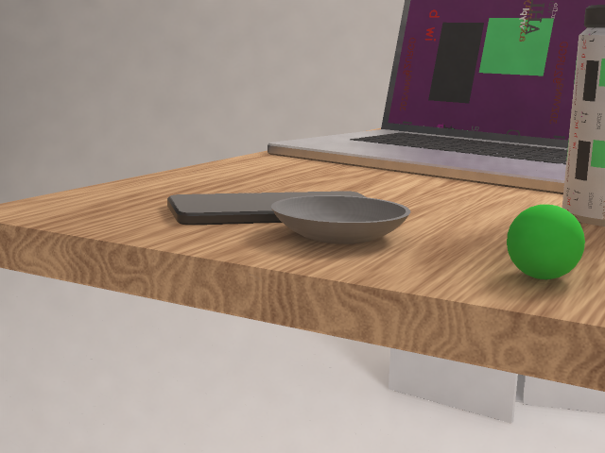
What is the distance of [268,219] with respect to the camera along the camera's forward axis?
56.3 centimetres

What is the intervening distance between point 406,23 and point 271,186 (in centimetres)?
45.7

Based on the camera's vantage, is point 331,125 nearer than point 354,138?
No

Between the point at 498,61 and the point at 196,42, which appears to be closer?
the point at 498,61

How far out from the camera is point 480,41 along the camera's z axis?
1.007 metres

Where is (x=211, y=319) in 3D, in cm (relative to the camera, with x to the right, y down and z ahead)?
(-26.9, 27.5, 248.4)

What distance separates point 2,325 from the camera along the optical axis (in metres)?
2.384

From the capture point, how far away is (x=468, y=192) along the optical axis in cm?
70.2

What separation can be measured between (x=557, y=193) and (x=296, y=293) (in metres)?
0.350

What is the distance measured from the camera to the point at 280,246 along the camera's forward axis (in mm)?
501

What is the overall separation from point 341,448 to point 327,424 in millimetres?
114

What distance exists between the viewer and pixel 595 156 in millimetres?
576

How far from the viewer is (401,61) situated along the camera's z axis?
1.069 m

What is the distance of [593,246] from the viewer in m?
0.525

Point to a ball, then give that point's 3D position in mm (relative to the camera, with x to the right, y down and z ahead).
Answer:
[545,242], at (123, 8, 427)

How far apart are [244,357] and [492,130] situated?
1.347 m

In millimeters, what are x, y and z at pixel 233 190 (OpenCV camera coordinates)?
(-56, -30, 683)

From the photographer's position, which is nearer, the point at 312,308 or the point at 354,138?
the point at 312,308
